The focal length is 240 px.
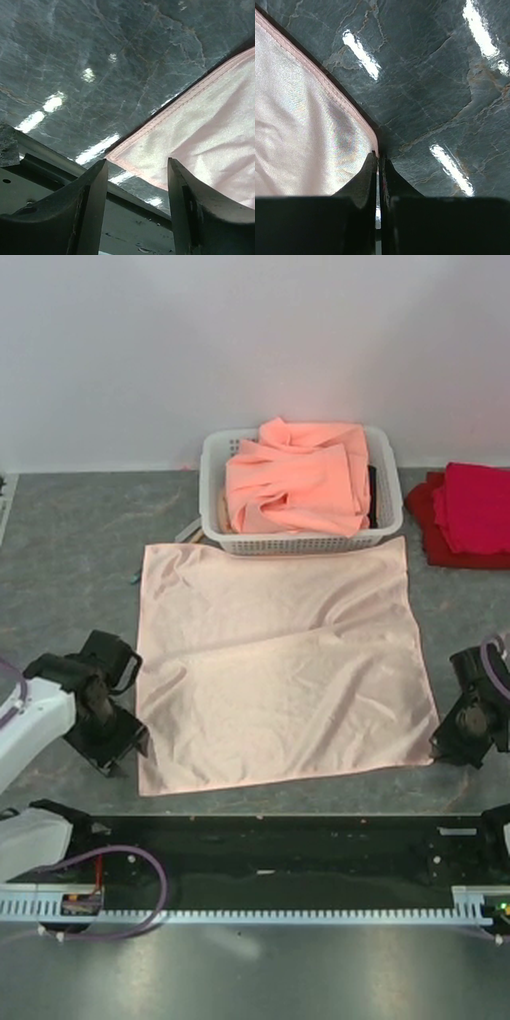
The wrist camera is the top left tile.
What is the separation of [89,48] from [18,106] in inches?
2.50

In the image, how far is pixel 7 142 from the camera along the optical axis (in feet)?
0.600

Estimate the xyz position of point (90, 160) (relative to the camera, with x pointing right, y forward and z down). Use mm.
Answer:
(-30, 198, 27)

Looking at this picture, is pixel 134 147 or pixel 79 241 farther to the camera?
pixel 134 147

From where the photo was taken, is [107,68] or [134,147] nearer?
[107,68]

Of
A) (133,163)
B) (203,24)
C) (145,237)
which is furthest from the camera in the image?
(145,237)

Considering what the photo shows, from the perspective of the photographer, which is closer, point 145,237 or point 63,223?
point 63,223

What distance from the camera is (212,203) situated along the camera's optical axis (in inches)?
3.24

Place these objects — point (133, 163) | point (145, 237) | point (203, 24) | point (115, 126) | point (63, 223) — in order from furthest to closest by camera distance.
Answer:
1. point (145, 237)
2. point (133, 163)
3. point (115, 126)
4. point (203, 24)
5. point (63, 223)

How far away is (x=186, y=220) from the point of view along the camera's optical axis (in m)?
0.083

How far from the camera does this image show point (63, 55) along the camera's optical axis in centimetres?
13.1

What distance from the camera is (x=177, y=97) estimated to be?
5.97 inches

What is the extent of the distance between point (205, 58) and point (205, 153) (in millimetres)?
86

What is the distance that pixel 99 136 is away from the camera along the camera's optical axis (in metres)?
0.177

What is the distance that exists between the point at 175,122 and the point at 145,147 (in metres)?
0.033

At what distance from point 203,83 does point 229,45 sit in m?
0.026

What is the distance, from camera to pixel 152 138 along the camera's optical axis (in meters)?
0.179

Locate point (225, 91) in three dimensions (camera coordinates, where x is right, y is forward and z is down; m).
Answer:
(0.061, 0.148, -0.022)

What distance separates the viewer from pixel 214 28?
4.71 inches

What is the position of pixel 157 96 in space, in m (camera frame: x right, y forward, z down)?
(0.019, 0.150, -0.019)

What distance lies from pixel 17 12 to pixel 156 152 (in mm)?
129

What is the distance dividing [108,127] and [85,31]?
0.224 feet

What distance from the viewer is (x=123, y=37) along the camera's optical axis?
0.406 feet
